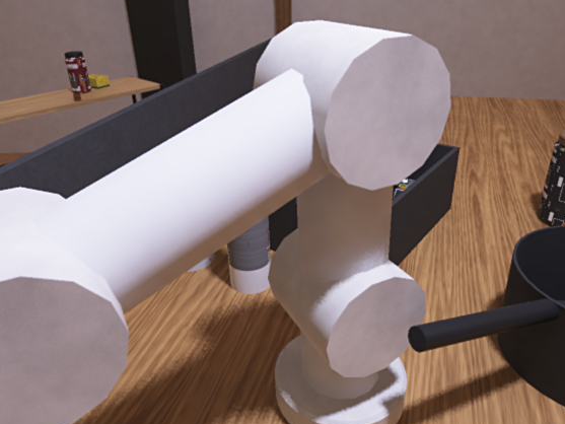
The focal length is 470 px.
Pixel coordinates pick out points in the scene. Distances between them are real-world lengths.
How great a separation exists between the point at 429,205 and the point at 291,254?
397 millimetres

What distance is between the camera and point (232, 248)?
640 millimetres

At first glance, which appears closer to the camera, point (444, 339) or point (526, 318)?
point (444, 339)

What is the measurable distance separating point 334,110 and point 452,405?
1.191 feet

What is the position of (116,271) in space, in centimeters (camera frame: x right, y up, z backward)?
(-9.4, -3.3, -26.5)

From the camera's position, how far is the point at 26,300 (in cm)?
22.3

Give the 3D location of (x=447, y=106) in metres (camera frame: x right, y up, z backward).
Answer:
(0.117, 0.075, -0.335)

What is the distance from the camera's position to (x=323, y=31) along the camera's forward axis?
0.338 meters

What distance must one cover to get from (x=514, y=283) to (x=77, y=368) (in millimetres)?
449

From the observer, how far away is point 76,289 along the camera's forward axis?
0.232m

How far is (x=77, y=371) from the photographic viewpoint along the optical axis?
0.827 ft

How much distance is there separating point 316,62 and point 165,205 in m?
0.138

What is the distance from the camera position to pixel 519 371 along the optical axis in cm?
52.5

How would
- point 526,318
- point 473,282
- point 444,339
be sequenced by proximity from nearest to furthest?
point 444,339 < point 526,318 < point 473,282

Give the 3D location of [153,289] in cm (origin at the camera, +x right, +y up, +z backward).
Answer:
(-8.0, -4.8, -29.2)

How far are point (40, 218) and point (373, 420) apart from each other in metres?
0.342

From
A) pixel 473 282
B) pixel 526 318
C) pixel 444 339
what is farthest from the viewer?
pixel 473 282

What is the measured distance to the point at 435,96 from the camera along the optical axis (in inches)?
12.86

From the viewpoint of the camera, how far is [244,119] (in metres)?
0.301

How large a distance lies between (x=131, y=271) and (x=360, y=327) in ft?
0.675

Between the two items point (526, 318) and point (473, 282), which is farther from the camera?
point (473, 282)

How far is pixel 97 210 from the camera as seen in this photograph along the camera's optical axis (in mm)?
267
